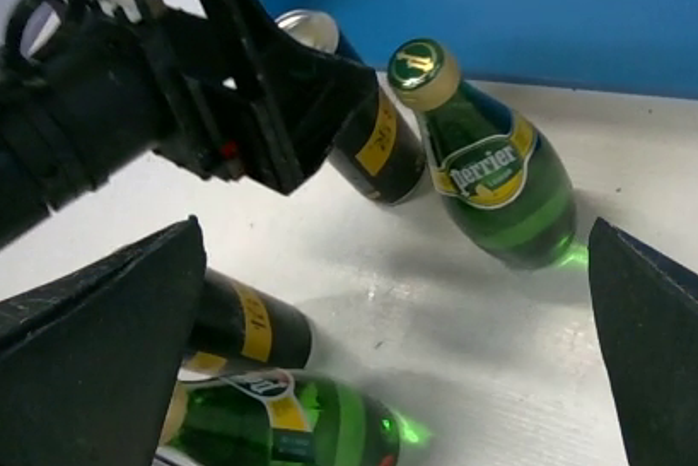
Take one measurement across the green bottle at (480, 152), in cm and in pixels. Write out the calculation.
Actual span ≈ 5.4 cm
Edges: (434, 177), (532, 125)
Apparent span = √((532 - 434)² + (177 - 125)²) = 111 px
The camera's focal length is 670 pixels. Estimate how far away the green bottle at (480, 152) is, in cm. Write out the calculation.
Distance = focal length · actual span / apparent span = 670 · 5.4 / 111 = 32.6 cm
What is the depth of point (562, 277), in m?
0.400
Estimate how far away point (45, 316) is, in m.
0.091
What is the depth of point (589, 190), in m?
0.417
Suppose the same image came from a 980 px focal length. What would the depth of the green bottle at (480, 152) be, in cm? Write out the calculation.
Distance = focal length · actual span / apparent span = 980 · 5.4 / 111 = 47.7 cm
